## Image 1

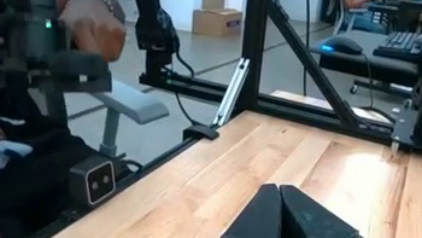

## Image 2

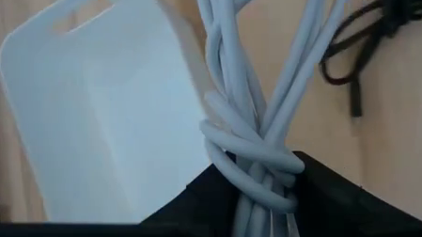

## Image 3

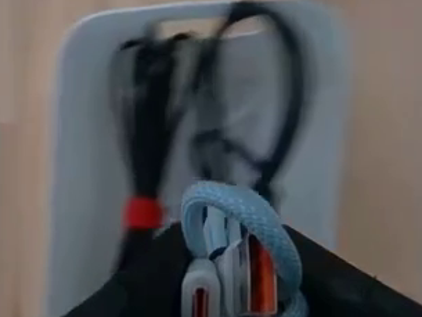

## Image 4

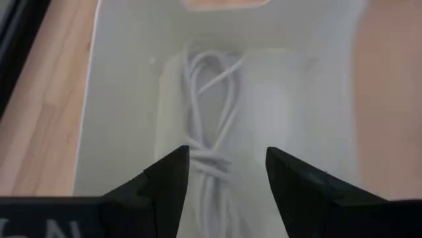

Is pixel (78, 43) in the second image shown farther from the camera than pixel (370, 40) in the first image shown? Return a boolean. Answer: false
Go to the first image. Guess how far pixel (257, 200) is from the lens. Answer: approx. 9.1 centimetres
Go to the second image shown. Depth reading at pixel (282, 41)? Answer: approx. 24.5 centimetres
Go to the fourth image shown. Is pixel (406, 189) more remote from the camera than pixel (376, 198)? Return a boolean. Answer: true
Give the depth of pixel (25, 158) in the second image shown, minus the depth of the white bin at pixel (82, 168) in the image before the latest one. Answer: 11.8 centimetres
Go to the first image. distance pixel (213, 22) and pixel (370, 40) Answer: approx. 369.8 centimetres
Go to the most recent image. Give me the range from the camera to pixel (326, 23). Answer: approx. 18.0 centimetres
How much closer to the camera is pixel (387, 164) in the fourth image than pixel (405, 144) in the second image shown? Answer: 6.3 centimetres
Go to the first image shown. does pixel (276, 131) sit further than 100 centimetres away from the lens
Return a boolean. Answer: false
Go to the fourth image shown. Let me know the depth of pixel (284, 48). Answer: approx. 18.1 centimetres
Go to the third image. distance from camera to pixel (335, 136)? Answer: approx. 25.3 centimetres
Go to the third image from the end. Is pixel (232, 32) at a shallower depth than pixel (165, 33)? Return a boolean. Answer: true
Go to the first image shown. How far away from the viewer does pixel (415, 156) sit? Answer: approx. 66.2 centimetres
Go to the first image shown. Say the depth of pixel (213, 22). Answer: approx. 482.8 centimetres
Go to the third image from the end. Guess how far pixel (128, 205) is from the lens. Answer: approx. 29.6 centimetres
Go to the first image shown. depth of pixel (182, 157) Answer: approx. 60.4 centimetres
